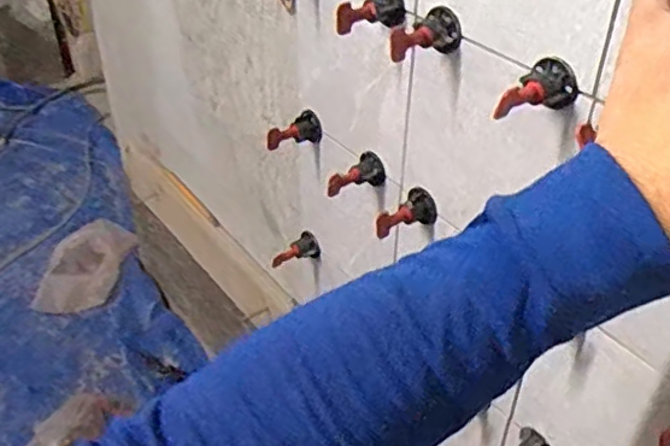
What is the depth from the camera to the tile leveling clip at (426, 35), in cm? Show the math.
Edges: (389, 39), (461, 27)
True size parallel to the image plane ≈ 4.8 cm
Size in the image = √((461 - 389)² + (39 - 27)²) = 73 px
Focal length ≈ 680 px
Distance = focal length × true size / size in the image = 680 × 4.8 / 73 = 44.7 cm
